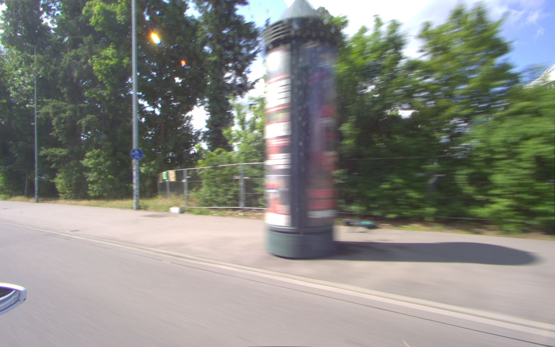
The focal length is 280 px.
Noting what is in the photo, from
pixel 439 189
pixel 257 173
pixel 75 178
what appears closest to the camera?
pixel 439 189

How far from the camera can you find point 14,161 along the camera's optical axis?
28642 millimetres

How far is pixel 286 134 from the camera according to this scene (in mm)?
5489

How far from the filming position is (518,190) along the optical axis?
6995 mm

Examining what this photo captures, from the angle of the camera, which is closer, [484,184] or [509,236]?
[509,236]

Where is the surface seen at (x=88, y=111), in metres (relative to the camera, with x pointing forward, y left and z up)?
(21.22, 14.14, 4.83)

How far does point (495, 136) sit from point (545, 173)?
1.43 metres

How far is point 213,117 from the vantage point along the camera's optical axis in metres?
17.4

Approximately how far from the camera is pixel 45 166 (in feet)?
90.2

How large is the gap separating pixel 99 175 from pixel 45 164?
1117 cm

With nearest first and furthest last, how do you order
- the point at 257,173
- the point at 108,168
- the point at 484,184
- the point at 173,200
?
1. the point at 484,184
2. the point at 257,173
3. the point at 173,200
4. the point at 108,168

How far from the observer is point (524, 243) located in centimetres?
649

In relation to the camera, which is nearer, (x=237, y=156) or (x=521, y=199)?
(x=521, y=199)

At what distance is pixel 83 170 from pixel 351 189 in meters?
22.5

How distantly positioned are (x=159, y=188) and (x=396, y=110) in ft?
51.3

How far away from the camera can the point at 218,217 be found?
11796mm

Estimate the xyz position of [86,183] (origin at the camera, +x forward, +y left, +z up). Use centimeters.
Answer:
(2236, 1508, -35)

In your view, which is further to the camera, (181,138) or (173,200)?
(181,138)

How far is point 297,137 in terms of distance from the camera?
17.5ft

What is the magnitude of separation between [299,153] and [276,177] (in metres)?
0.67

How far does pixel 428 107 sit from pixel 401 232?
15.5 ft

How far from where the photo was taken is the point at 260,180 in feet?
39.0

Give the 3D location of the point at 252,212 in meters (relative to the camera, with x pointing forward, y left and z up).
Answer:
(11.68, 1.06, -1.34)
